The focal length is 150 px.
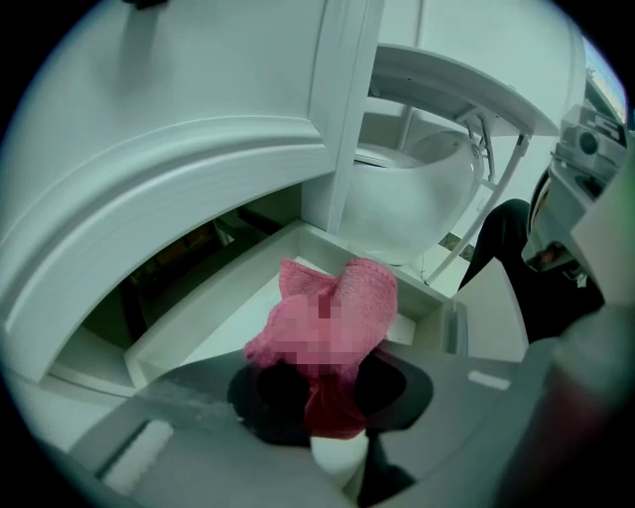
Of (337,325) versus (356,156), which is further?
(356,156)

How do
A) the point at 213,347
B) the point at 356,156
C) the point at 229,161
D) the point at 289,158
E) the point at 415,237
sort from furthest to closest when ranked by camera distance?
the point at 415,237
the point at 356,156
the point at 213,347
the point at 289,158
the point at 229,161

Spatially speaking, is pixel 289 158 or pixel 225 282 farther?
pixel 225 282

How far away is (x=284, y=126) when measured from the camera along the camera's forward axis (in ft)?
0.263

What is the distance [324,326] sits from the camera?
0.236 ft

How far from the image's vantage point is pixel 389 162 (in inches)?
15.71

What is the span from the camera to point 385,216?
0.472 m

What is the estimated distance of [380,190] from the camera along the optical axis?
1.399 feet

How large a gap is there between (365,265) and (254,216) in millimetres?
287

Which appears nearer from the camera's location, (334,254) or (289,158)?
(289,158)

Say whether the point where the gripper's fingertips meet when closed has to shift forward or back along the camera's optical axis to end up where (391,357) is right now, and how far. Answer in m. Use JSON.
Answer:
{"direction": "back", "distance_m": 0.046}

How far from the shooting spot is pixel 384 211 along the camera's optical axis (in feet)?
1.516

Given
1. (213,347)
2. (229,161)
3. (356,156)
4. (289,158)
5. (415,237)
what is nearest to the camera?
(229,161)

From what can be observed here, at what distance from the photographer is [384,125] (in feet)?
2.238

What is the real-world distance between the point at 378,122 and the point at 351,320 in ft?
3.582

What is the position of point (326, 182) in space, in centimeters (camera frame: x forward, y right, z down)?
(17.3, 0.8, -9.3)

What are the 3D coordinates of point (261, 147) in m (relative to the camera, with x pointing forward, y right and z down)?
(0.076, -0.036, -0.067)

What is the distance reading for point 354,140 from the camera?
0.155m

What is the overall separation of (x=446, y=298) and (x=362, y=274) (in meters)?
0.146

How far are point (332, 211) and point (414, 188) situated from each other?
0.364 metres

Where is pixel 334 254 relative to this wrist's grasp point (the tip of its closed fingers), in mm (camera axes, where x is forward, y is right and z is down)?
(88, 11, -57)

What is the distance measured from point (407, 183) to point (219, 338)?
0.557m

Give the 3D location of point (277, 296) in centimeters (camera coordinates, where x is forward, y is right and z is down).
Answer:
(19.3, -5.8, 5.2)

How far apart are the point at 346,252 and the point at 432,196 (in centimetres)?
43.2

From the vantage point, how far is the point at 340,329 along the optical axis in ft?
0.229

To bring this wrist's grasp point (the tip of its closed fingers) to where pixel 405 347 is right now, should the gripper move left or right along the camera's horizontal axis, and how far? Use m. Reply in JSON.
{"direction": "right", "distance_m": 0.040}

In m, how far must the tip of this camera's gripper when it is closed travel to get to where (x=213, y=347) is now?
0.140
